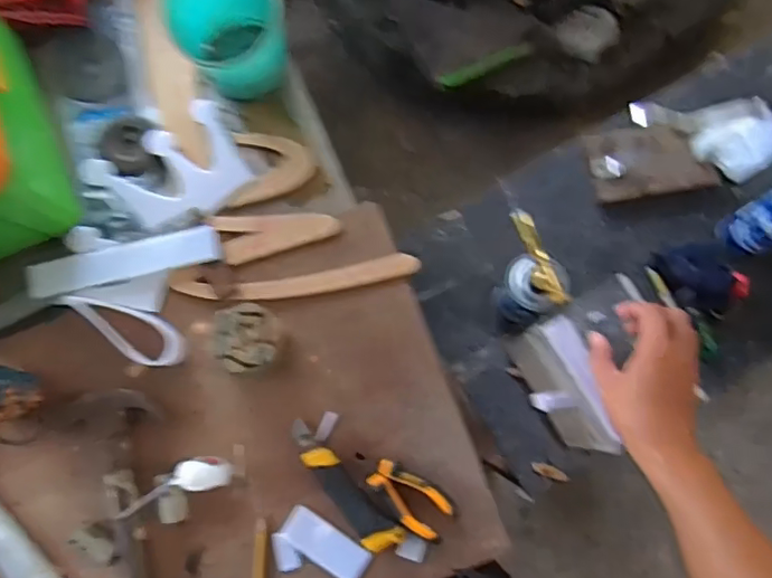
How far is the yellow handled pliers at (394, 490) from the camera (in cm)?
68.4
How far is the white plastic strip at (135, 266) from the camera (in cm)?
71.8
